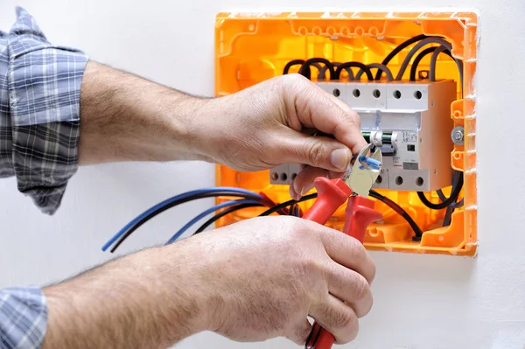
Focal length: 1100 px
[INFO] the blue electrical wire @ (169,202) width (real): 0.003 m.
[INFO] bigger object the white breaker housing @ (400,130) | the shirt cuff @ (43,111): The shirt cuff.
